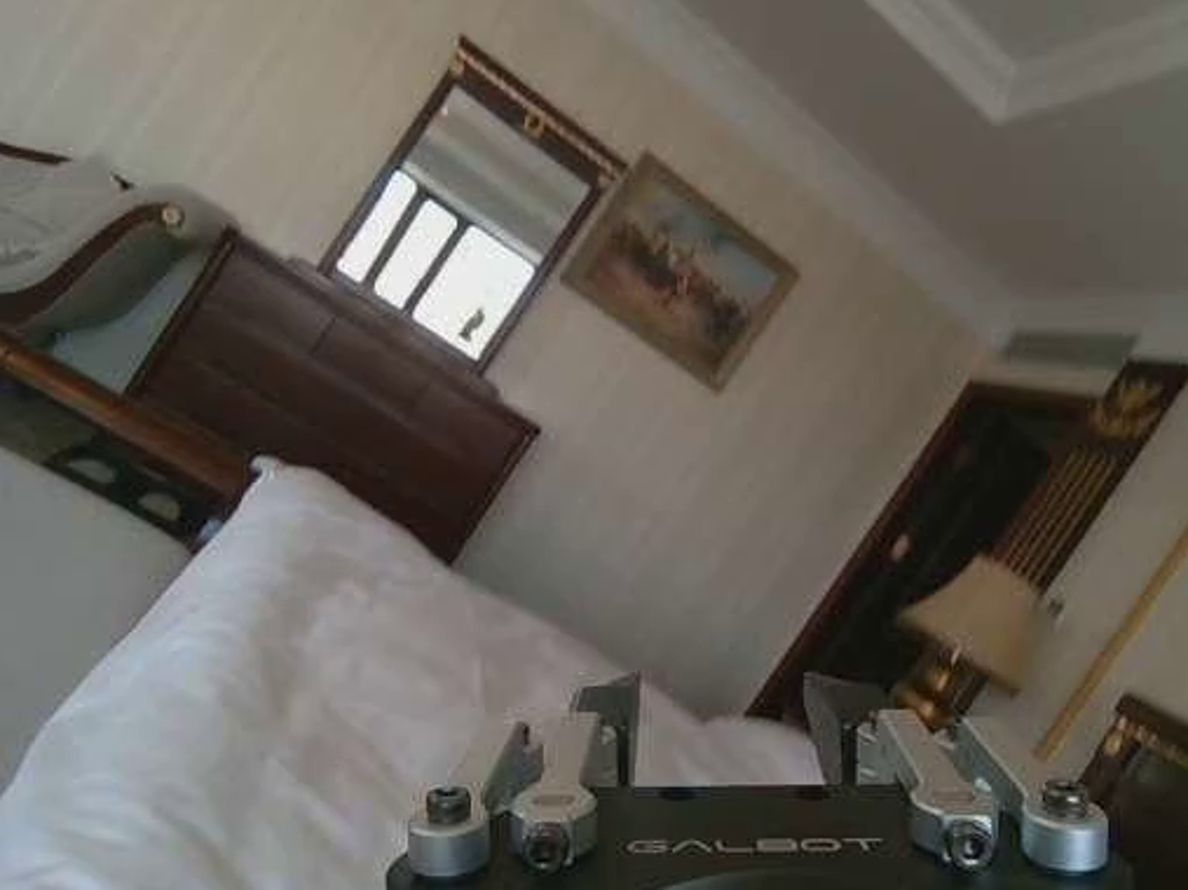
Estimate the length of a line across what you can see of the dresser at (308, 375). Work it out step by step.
Real size ≈ 113.8 cm
Opposite edges: (181, 309), (507, 480)
Apparent size = √((507 − 181)² + (480 − 309)²) = 368 px
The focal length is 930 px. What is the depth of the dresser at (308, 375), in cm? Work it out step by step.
Distance = focal length × real size / apparent size = 930 × 113.8 / 368 = 287.6 cm
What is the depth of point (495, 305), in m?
3.510
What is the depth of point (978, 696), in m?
3.045
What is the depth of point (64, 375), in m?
1.512
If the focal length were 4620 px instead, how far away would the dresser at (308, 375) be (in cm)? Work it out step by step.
Distance = focal length × real size / apparent size = 4620 × 113.8 / 368 = 1428.7 cm
